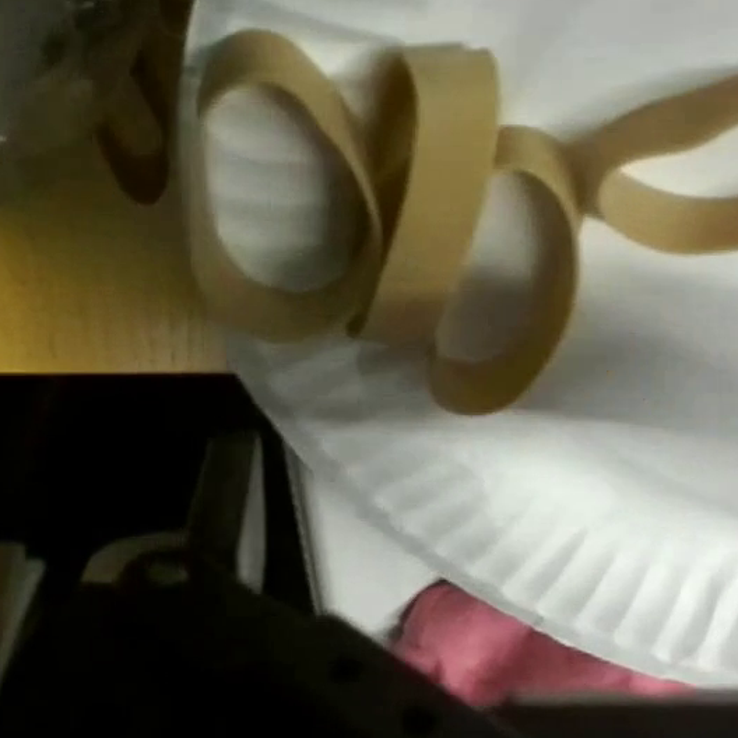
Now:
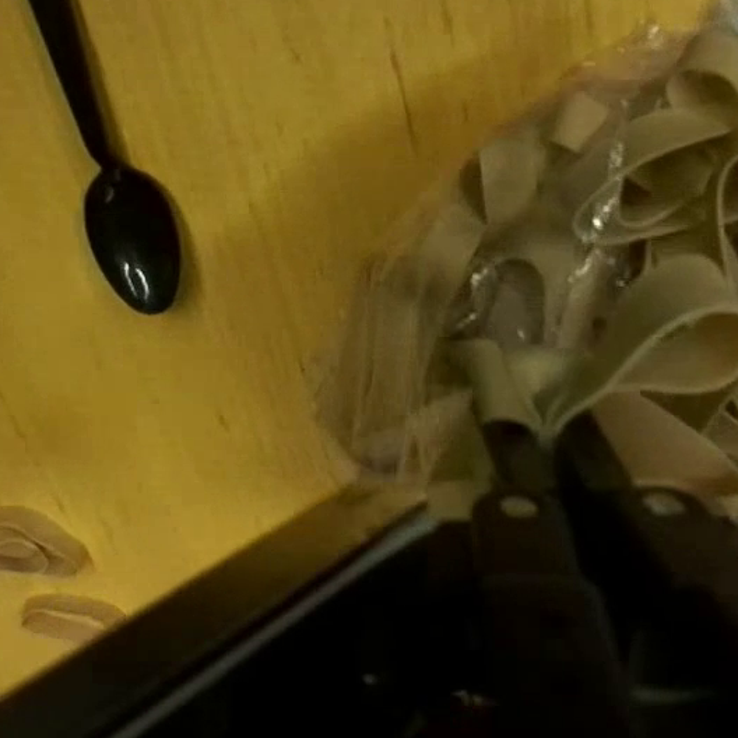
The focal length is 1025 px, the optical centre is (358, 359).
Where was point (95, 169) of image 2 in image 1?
out of view
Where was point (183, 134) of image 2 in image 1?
out of view
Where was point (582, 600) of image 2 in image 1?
on the gripper
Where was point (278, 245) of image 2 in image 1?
out of view
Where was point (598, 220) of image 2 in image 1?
out of view
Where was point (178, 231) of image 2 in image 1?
out of view
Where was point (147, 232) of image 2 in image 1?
out of view
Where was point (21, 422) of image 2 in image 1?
out of view
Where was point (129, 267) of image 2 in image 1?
out of view
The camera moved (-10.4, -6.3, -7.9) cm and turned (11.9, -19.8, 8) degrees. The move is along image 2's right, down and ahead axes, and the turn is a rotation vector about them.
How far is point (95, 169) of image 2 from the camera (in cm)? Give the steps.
Match in image 1: out of view, so can't triangulate
Depth by eye ≈ 38.9 cm
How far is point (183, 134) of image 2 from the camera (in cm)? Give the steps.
Match in image 1: out of view, so can't triangulate
Depth by eye ≈ 37.5 cm
